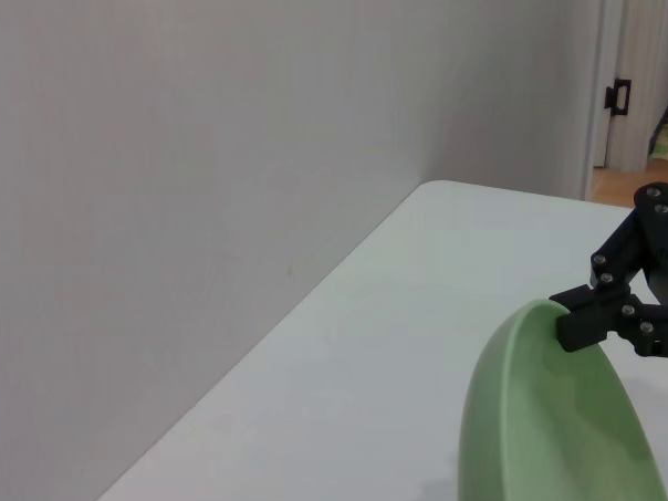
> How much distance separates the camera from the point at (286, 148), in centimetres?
54.8 centimetres
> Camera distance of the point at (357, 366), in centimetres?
54.0 centimetres
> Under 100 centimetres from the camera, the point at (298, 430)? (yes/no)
yes
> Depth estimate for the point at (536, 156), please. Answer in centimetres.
125.6 centimetres
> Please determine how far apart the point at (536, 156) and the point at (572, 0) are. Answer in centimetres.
28.4 centimetres
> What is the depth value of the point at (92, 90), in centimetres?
37.2 centimetres
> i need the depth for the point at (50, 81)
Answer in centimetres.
34.8 centimetres
